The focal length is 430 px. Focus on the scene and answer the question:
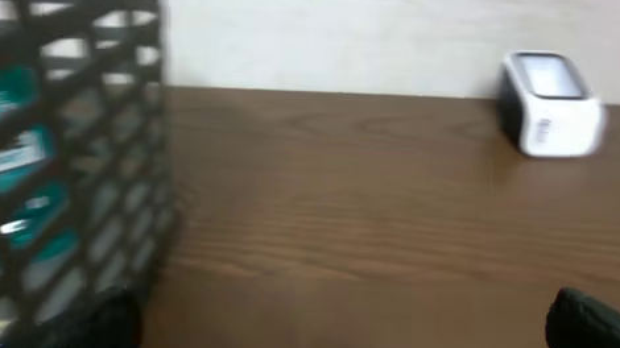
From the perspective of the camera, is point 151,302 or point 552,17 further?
point 552,17

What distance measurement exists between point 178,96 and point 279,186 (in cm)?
24.9

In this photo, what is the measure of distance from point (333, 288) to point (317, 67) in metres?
0.369

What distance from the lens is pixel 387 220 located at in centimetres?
37.5

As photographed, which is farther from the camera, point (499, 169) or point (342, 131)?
point (342, 131)

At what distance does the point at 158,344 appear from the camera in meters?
0.275

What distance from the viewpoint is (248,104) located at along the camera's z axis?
1.861ft

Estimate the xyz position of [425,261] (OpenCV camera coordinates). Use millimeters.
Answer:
(91, 69, 334)

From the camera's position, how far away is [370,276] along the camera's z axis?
322 mm

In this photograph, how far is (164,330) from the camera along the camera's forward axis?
0.284 m

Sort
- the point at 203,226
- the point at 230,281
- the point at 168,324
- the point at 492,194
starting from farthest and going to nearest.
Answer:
the point at 492,194 → the point at 203,226 → the point at 230,281 → the point at 168,324

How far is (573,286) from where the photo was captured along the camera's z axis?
312 millimetres

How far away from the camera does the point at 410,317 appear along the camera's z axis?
0.955 feet

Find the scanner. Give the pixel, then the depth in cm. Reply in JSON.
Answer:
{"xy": [552, 104], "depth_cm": 44.4}

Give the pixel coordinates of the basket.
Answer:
(36, 120)

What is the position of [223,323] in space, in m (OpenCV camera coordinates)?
(-0.056, 0.098, 0.287)

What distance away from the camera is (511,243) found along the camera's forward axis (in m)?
0.351

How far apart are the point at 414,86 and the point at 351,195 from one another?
0.896 feet

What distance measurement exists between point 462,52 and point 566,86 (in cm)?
15.3
